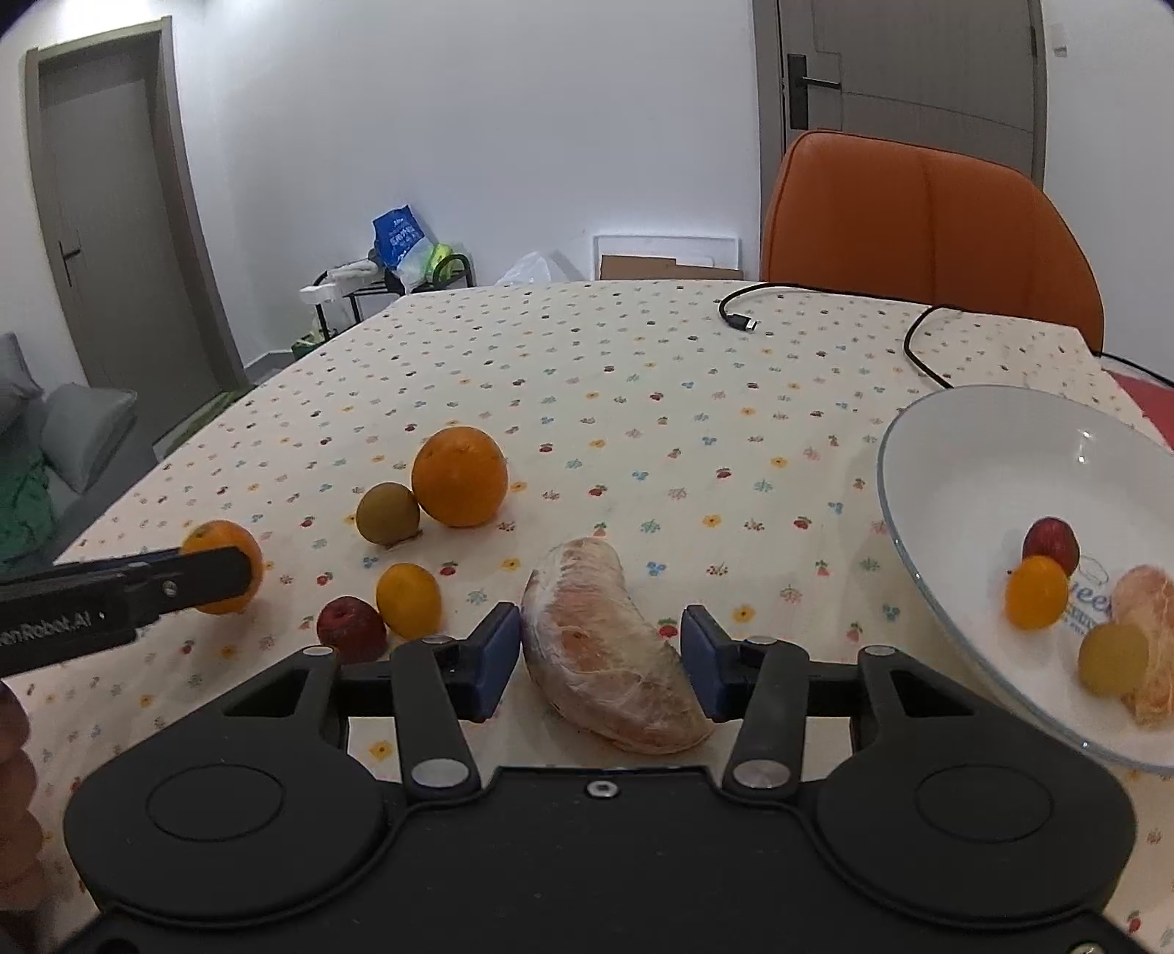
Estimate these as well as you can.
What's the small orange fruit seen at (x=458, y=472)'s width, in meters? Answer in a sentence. The true width of the small orange fruit seen at (x=458, y=472) is 0.040 metres.
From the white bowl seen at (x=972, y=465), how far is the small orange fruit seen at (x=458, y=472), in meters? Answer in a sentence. In the real scene, the white bowl seen at (x=972, y=465) and the small orange fruit seen at (x=458, y=472) are separated by 0.216 metres, point to point.
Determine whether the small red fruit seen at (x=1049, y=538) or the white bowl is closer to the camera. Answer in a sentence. In the depth comparison of the small red fruit seen at (x=1049, y=538) and the white bowl, the closer one is the small red fruit.
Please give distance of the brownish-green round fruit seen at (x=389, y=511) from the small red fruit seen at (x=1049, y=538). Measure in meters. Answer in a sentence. The distance of the brownish-green round fruit seen at (x=389, y=511) from the small red fruit seen at (x=1049, y=538) is about 0.255 metres.
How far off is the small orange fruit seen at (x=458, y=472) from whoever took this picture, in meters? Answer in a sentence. The small orange fruit seen at (x=458, y=472) lies at roughly 0.207 metres from the camera.
